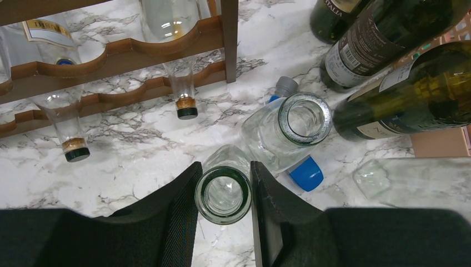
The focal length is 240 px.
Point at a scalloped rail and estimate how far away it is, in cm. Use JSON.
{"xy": [130, 55], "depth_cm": 24.7}
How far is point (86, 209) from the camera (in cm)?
36.7
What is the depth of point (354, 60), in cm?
29.3
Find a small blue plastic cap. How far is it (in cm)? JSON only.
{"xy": [306, 175], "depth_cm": 35.6}
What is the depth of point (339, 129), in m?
0.378
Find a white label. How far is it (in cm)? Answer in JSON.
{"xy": [344, 77], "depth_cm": 33.5}
